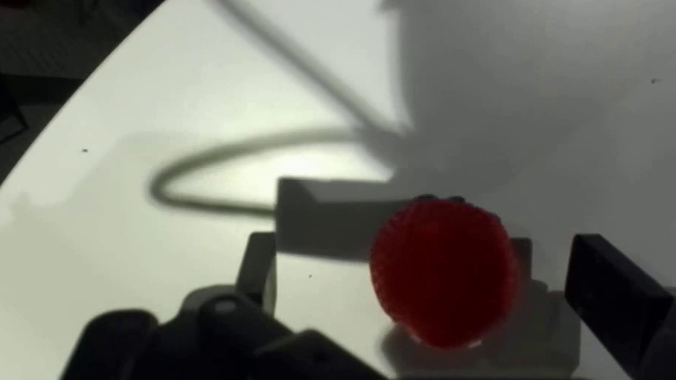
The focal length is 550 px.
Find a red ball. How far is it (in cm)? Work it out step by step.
Pixel: (442, 265)
Opposite edges: (393, 216), (499, 322)
Size in pixels = √((499 − 393)² + (322 − 216)²) = 150 px
True size ≈ 4.6 cm
Distance = focal length × true size / size in pixels = 550 × 4.6 / 150 = 16.9 cm
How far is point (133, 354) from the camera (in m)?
0.098
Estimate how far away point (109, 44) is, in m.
0.973
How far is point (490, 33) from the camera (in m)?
0.181
